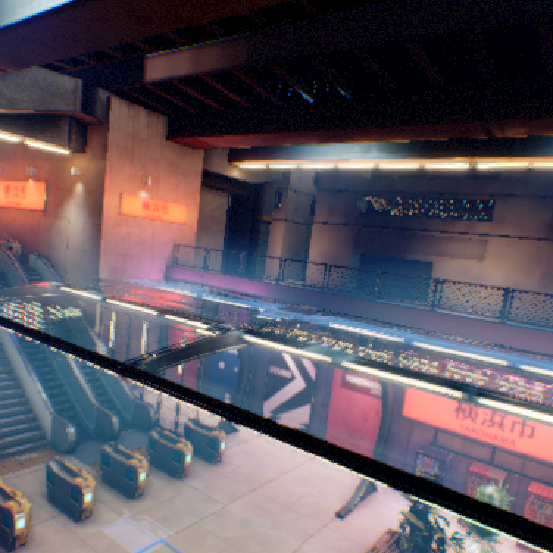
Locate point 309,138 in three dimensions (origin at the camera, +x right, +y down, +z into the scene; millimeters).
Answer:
(1461, -6092, 21968)

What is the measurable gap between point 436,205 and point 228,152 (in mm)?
18859

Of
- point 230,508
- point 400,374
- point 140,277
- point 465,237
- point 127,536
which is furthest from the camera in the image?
point 465,237

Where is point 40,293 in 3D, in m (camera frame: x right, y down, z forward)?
(-6.86, 0.54, 13.49)

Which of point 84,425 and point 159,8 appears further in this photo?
point 84,425

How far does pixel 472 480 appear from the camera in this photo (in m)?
16.2

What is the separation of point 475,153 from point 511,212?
16.0m

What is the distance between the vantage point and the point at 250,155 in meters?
29.6

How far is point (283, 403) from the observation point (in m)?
21.8

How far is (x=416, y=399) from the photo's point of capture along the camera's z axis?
18.1m

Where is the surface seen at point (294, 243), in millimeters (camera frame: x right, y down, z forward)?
(1833, -3194, 49116)

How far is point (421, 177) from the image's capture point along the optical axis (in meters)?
40.9

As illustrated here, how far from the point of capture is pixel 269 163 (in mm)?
29418

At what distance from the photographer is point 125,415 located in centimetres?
2133

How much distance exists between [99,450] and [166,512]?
16.8 feet

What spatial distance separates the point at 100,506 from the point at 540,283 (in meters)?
32.4

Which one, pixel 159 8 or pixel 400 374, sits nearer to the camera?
pixel 400 374

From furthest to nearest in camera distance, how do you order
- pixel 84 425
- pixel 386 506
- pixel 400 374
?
1. pixel 84 425
2. pixel 386 506
3. pixel 400 374

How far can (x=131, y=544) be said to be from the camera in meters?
12.7

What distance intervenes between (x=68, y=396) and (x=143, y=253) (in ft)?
28.2

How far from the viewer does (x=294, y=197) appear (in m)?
48.1

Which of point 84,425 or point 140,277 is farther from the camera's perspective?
point 140,277

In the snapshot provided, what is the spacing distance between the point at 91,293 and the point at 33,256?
51.4 ft
